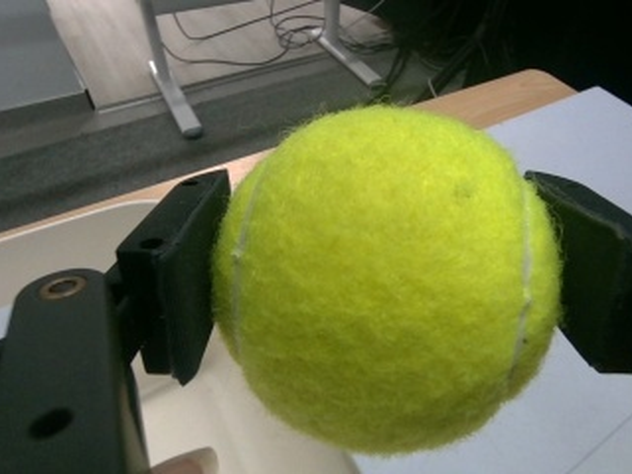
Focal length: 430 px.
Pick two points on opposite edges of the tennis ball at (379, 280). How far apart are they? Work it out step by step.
Actual size: about 6.9 cm
Edges: (214, 280), (557, 280)
Size in the image = 557 - 214 = 343 px
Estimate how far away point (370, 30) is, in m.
2.21
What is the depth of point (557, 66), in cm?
141.4
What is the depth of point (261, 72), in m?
1.88
